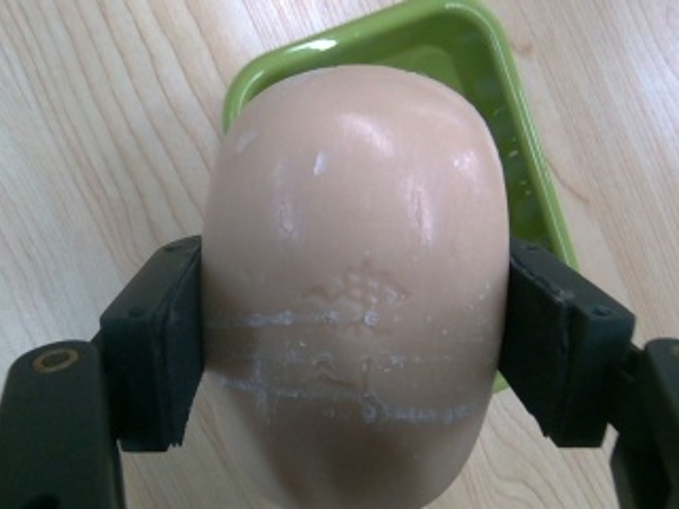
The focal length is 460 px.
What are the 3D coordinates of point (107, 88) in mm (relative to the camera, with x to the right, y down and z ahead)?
(-85, -61, 164)

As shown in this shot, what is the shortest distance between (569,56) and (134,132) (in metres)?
0.172

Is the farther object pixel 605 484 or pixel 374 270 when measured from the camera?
pixel 605 484

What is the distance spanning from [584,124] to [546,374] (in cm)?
14.9

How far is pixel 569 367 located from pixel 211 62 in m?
0.154

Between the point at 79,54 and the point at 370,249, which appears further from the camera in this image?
the point at 79,54

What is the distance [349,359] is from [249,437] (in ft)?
0.088

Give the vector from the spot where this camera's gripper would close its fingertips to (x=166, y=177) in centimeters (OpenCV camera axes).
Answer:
(-6.9, -3.5, 5.7)

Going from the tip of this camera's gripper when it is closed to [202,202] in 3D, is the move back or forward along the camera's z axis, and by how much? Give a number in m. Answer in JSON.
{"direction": "forward", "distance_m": 0.059}

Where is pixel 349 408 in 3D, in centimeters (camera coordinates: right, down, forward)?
(0.2, 2.6, 7.9)

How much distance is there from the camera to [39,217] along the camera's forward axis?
0.541 ft

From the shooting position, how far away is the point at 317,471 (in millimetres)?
84

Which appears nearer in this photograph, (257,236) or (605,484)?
(257,236)

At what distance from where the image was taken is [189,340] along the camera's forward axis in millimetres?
80

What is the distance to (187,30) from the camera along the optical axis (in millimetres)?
166

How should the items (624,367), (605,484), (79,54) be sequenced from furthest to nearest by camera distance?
(605,484) > (79,54) > (624,367)

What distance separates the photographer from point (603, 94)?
0.623ft

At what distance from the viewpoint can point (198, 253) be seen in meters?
0.089

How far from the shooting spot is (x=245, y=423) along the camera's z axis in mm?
85

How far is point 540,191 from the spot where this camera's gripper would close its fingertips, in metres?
0.078

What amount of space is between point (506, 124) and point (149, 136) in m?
0.126

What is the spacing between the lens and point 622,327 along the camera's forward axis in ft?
0.230

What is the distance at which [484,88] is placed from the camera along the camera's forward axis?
0.157 metres

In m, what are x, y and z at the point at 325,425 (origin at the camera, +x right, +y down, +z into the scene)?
(-0.003, 0.030, 0.080)

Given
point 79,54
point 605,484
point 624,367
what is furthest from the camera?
point 605,484

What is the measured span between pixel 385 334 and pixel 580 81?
16.5cm

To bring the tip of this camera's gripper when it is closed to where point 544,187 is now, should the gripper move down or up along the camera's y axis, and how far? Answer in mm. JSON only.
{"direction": "up", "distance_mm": 28}
